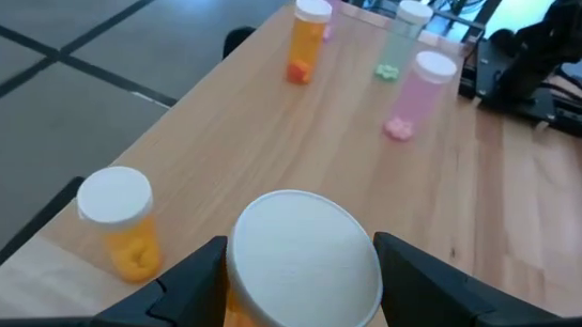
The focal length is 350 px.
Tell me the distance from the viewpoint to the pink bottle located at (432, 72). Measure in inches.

8.6

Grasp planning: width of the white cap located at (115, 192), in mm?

27

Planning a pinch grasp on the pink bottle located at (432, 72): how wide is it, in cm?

2.5

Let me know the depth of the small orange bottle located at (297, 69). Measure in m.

0.284

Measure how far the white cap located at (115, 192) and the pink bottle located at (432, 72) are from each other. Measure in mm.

200

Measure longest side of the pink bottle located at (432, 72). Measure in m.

0.065

